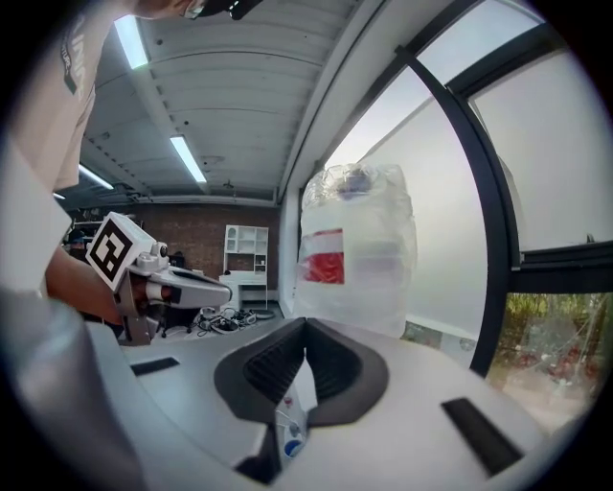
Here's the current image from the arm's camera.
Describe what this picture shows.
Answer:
A fisheye view from a gripper shows its dark ribbed fingers in front, a large plastic-wrapped package by the windows, and a person on the left with another handheld device in a room with a brick wall.
I want to know how far point (219, 264) is from the point at (354, 250).
Answer:
Measured in 3D, the distance from point (219, 264) to the point at (354, 250) is 368.7 cm.
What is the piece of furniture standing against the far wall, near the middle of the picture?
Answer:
It is a white desk with a shelf unit on top.
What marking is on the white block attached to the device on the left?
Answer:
It has a black and white square marker that looks like a printed code.
